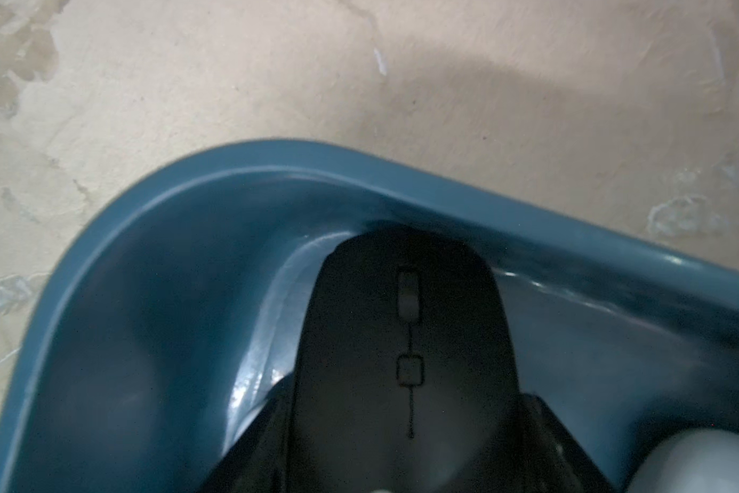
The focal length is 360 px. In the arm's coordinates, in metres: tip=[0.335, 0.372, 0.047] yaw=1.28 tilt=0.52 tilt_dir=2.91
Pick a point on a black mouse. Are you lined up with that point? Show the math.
Black mouse: at (400, 320)
Going straight down, the gripper lands at: (409, 419)
Gap right in the picture ≈ -0.002 m
Gap up in the picture ≈ 0.028 m
Picture right, in the arm's axes = (cos(yaw), sin(yaw)) = (cos(1.28), sin(1.28)) = (0.287, 0.958)
Picture up, in the arm's axes = (-sin(yaw), cos(yaw)) = (-0.958, 0.287)
Move = gap right * picture right + gap up * picture up = -0.002 * (0.287, 0.958) + 0.028 * (-0.958, 0.287) = (-0.027, 0.006) m
New position = tip + move = (0.335, 0.372) + (-0.027, 0.006) = (0.308, 0.378) m
Distance to move = sqrt((-0.027)^2 + 0.006^2) = 0.028 m
Lined up (within 0.02 m)? 0.028 >= 0.02, so no
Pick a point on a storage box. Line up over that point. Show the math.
Storage box: at (122, 286)
Going straight down, the gripper lands at: (409, 419)
Gap right in the picture ≈ -0.062 m
Gap up in the picture ≈ 0.035 m
Picture right, in the arm's axes = (cos(yaw), sin(yaw)) = (cos(1.28), sin(1.28)) = (0.287, 0.958)
Picture up, in the arm's axes = (-sin(yaw), cos(yaw)) = (-0.958, 0.287)
Move = gap right * picture right + gap up * picture up = -0.062 * (0.287, 0.958) + 0.035 * (-0.958, 0.287) = (-0.051, -0.049) m
New position = tip + move = (0.335, 0.372) + (-0.051, -0.049) = (0.284, 0.323) m
Distance to move = sqrt((-0.051)^2 + (-0.049)^2) = 0.071 m
Lined up before moving (within 0.02 m)? 0.071 >= 0.02, so no
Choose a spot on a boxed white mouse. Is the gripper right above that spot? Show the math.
Boxed white mouse: at (721, 479)
Going straight down, the gripper lands at: (409, 419)
Gap right in the picture ≈ 0.088 m
Gap up in the picture ≈ -0.018 m
Picture right, in the arm's axes = (cos(yaw), sin(yaw)) = (cos(1.28), sin(1.28)) = (0.287, 0.958)
Picture up, in the arm's axes = (-sin(yaw), cos(yaw)) = (-0.958, 0.287)
Move = gap right * picture right + gap up * picture up = 0.088 * (0.287, 0.958) + (-0.018) * (-0.958, 0.287) = (0.042, 0.079) m
New position = tip + move = (0.335, 0.372) + (0.042, 0.079) = (0.377, 0.451) m
Distance to move = sqrt(0.042^2 + 0.079^2) = 0.089 m
Lined up (within 0.02 m)? 0.089 >= 0.02, so no
